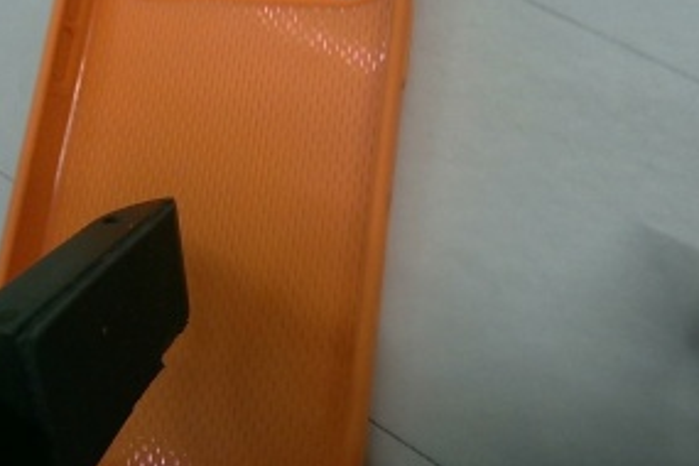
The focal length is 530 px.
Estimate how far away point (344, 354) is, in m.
0.105
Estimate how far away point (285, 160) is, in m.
0.114
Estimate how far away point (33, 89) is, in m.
0.124
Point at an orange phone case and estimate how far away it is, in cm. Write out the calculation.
Location: (244, 143)
Opposite edges: (17, 166), (388, 205)
Span in the image = √((388 - 17)² + (205 - 166)²) = 373 px
Actual span ≈ 7.9 cm
Distance from the camera = focal length · actual span / span in the image = 530 · 7.9 / 373 = 11.2 cm
